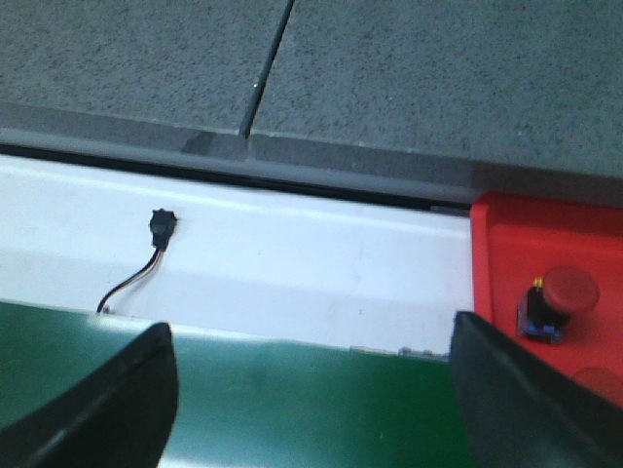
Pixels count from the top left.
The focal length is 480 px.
Which way — right or left — should the gripper move to line up with the red tray at (x=524, y=236)?
right
Move the red button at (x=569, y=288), not the camera: which way, horizontally, gets it centred in the image?
left
In the direction the gripper is pointing, would moving 10 centimeters take the fingertips beyond the red tray at (x=524, y=236)? True or false?
false
Moving 50 centimeters along the pointing direction, do the gripper's fingertips overshoot the red button? True or false?
true
